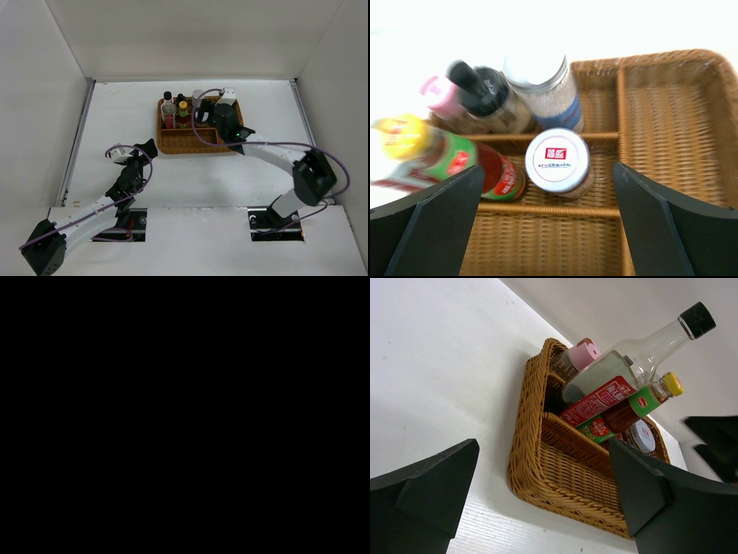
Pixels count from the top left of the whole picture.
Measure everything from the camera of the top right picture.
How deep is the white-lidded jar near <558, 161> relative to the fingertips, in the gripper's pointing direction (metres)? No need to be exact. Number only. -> 0.04
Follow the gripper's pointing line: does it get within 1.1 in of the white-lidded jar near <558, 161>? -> no
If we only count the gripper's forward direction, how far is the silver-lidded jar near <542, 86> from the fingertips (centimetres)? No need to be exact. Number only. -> 8
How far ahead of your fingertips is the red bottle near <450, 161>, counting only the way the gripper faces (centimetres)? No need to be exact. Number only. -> 2
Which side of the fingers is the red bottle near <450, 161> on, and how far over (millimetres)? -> left 78
